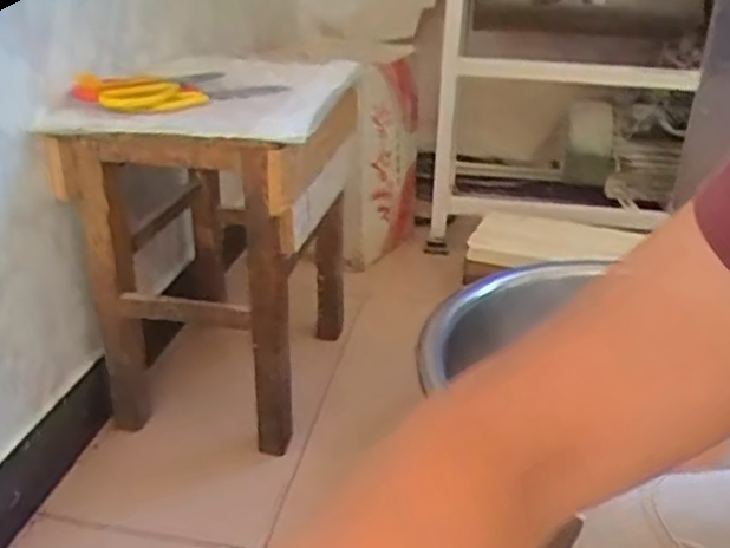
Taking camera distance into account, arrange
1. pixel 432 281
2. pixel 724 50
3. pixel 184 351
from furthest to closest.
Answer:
1. pixel 432 281
2. pixel 724 50
3. pixel 184 351

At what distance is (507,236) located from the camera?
1.278m

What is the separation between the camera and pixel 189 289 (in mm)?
1271

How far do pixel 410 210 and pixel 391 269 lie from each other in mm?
179

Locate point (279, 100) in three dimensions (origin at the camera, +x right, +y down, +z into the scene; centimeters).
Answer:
(-9.9, -20.1, 88.6)

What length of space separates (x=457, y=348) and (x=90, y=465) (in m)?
0.461

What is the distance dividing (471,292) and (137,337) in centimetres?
42.1

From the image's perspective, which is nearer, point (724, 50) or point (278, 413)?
point (278, 413)

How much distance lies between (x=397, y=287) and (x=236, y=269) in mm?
295

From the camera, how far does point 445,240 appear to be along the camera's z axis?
144.9 cm

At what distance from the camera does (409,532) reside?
29.4 centimetres

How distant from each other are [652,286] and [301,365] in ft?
2.982

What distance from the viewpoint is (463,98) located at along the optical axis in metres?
1.524

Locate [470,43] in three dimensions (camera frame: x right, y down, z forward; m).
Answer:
(0.202, -0.441, 1.456)

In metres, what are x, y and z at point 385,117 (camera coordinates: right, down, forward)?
(0.035, -0.265, 1.292)

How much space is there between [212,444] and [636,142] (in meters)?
0.970

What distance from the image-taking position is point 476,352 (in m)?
0.956

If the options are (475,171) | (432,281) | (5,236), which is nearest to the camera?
(5,236)

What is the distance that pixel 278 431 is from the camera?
0.923 m

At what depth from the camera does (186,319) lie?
0.918 metres

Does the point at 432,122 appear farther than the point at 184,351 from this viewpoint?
Yes

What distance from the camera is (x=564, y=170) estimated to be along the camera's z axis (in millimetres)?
1545
